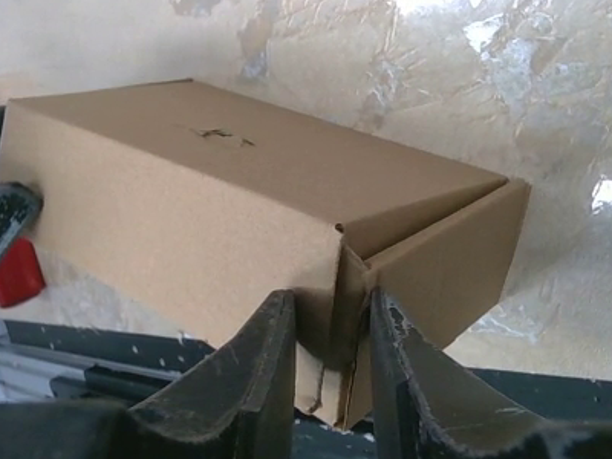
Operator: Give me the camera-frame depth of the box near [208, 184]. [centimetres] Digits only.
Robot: 16.4
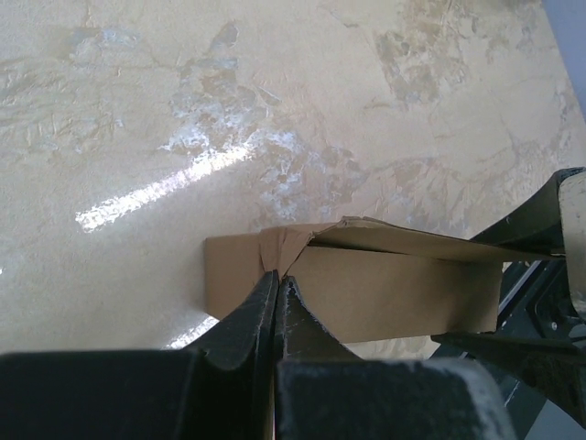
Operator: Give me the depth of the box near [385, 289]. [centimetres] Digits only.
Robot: 18.6
